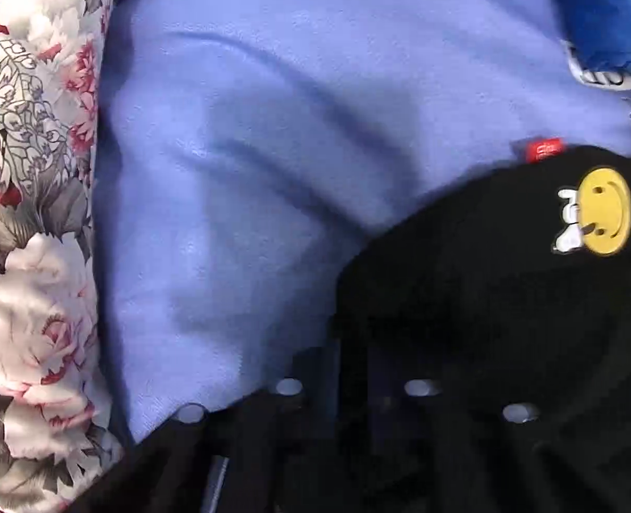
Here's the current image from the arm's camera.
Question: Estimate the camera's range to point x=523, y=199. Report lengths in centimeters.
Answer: 10.6cm from the camera.

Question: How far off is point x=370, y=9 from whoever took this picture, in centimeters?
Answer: Approximately 11.3cm.

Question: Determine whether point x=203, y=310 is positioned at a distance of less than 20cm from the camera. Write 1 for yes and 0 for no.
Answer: 1

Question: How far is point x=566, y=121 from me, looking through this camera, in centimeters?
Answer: Around 10.7cm.

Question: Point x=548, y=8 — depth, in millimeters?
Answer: Looks like 108mm.

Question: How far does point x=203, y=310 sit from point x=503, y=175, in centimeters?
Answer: Roughly 13.0cm in a straight line.

